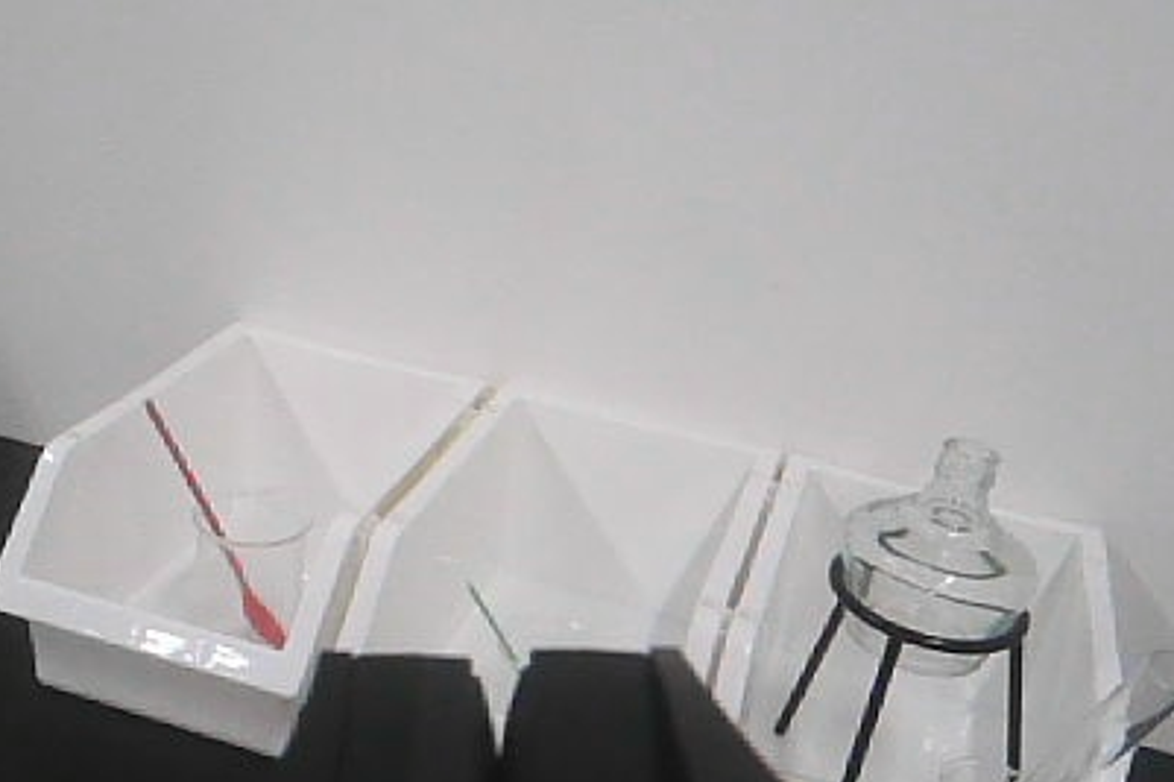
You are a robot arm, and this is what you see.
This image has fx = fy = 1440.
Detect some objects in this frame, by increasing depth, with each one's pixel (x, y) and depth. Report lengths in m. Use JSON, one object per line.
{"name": "clear glass bottle", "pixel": [935, 560], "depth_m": 0.581}
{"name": "white plastic bin", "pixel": [551, 522], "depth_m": 0.781}

